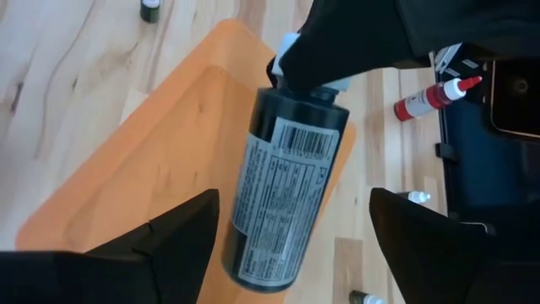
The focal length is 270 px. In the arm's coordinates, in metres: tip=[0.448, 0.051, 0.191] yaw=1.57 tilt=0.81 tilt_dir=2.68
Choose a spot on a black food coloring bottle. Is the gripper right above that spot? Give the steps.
Black food coloring bottle: at (287, 194)
Going straight down, the gripper lands at: (297, 202)
Gap right in the picture ~ -0.010 m
Gap up in the picture ~ 0.000 m
Picture right, in the arm's axes = (cos(yaw), sin(yaw)) = (cos(1.57), sin(1.57)) = (0.001, 1.000)
Picture up, in the arm's axes = (-sin(yaw), cos(yaw)) = (-1.000, 0.001)
Move = gap right * picture right + gap up * picture up = -0.010 * (0.001, 1.000) + 0.000 * (-1.000, 0.001) = (0.000, -0.010) m
Goal = tip + move = (0.448, 0.051) + (0.000, -0.010) = (0.448, 0.041) m
Distance to move = sqrt(0.000**2 + (-0.010)**2) = 0.010 m
Lined up (within 0.02 m)? 0.010 < 0.02, so yes
